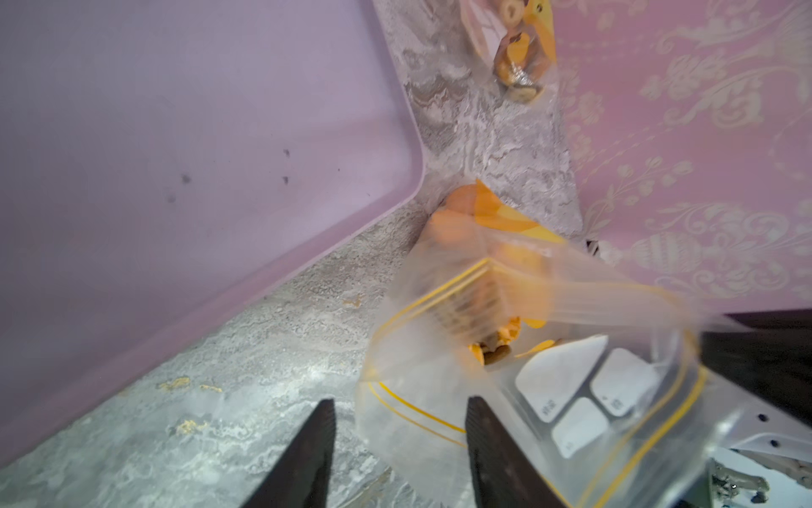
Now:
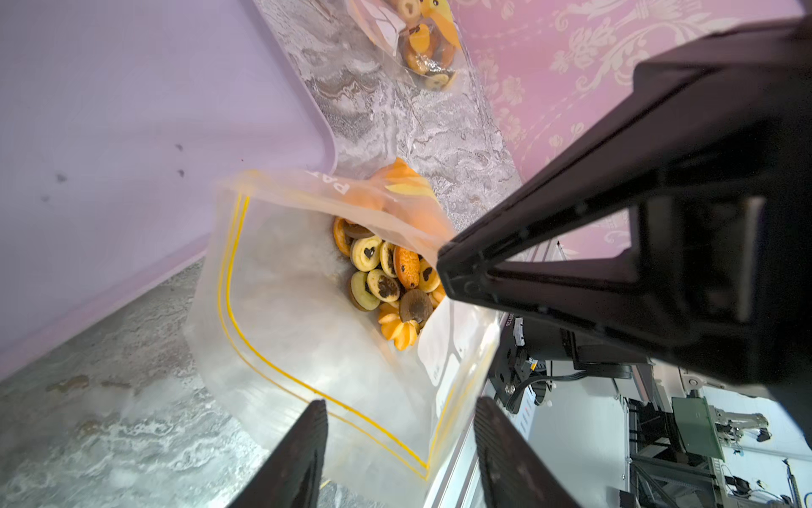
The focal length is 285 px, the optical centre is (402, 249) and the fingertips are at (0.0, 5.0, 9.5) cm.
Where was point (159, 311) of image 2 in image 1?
[252, 319]
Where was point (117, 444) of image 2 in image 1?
[207, 444]
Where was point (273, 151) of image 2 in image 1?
[366, 162]
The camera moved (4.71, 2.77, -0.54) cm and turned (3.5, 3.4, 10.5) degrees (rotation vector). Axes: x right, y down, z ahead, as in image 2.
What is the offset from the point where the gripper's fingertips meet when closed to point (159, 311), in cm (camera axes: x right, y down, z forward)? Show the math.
Match in image 1: (252, 319)
Lens distortion: small
Corrected for the turn = (252, 319) rotated by (-3.5, -3.4, -10.5) degrees = (244, 370)
Shift in x = 244 - 159 = 85 px
Pixels from centre = 244 - 402 = -158 px
Depth = (focal length * move right - pixels from centre * move ahead) / shift = (285 * 4.71 - (-158) * (-0.54)) / 85 = (1342.35 - 85.32) / 85 = 1257.03 / 85 = 14.8 cm
Right of the camera ~ -12.7 cm
Down from the camera ~ 3.0 cm
From the fingertips = (right, down, depth) - fingertips = (-12.7, 3.0, 14.8) - (0.0, 5.0, 9.5) = (-12.7, -2.0, 5.3) cm
Between the fingers? no
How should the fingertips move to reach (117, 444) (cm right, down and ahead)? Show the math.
Match in image 1: (207, 444)
Lens distortion: small
Corrected for the turn = (207, 444) rotated by (-3.5, -3.4, -10.5) degrees = (215, 517)
Shift in x = 215 - 117 = 98 px
Pixels from centre = 215 - 402 = -187 px
Depth = (focal length * move right - pixels from centre * move ahead) / shift = (285 * 4.71 - (-187) * (-0.54)) / 98 = (1342.35 - 100.98) / 98 = 1241.37 / 98 = 12.7 cm
Right of the camera ~ -12.7 cm
Down from the camera ~ 8.1 cm
From the fingertips = (right, down, depth) - fingertips = (-12.7, 8.1, 12.7) - (0.0, 5.0, 9.5) = (-12.7, 3.1, 3.2) cm
Between the fingers? no
